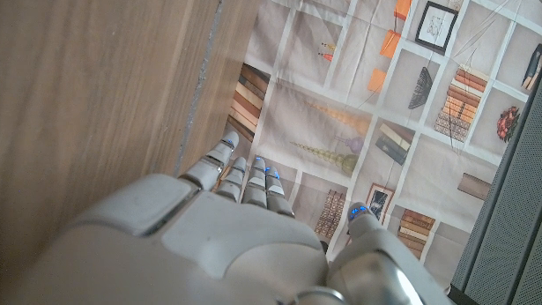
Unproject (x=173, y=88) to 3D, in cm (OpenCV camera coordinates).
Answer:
(-10.9, -6.6, 22.3)

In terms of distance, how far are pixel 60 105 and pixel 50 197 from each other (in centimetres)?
5.2

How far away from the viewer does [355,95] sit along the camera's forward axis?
1.852 feet

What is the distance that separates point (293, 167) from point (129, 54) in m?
0.473

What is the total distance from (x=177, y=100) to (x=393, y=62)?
584mm

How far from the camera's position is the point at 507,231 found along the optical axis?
1065 mm

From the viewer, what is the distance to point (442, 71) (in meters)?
0.562

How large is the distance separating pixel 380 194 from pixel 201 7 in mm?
613

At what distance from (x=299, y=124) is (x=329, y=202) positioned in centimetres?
23.3

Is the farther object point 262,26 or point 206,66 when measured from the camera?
point 262,26

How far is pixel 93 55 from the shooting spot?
0.400ft

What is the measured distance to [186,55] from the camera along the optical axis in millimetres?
231

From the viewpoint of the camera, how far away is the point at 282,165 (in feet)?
1.880

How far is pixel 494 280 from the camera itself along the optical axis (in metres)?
1.054

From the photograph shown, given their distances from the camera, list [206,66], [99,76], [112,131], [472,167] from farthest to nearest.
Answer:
[472,167]
[206,66]
[112,131]
[99,76]

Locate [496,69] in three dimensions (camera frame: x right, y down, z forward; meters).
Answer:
(0.654, -0.222, 0.567)

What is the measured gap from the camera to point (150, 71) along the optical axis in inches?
6.95

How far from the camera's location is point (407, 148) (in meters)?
0.582

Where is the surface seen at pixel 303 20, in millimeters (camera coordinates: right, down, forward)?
(90, -333, 546)

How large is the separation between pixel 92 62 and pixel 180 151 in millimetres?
178

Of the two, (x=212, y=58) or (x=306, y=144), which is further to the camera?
(x=306, y=144)

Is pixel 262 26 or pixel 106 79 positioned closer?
pixel 106 79

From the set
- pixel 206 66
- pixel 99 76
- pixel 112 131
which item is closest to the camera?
pixel 99 76
